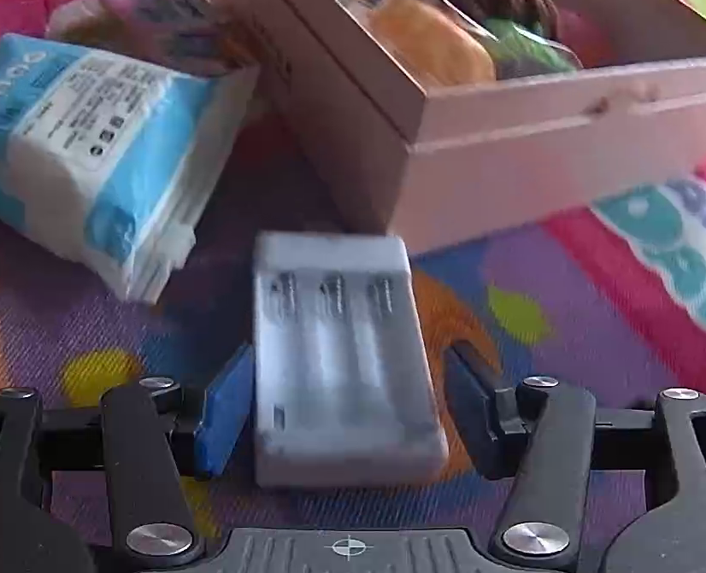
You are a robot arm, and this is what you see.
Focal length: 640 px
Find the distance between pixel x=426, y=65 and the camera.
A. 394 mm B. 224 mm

B

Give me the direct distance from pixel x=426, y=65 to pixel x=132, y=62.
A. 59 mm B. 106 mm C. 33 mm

B

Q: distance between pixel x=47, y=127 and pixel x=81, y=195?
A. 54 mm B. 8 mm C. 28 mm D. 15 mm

C

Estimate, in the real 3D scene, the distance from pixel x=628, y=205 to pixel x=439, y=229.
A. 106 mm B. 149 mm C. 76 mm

A

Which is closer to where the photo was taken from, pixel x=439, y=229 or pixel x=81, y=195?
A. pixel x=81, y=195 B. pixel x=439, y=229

A

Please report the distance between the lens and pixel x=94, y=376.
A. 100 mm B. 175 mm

B

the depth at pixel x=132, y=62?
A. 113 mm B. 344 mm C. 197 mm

C

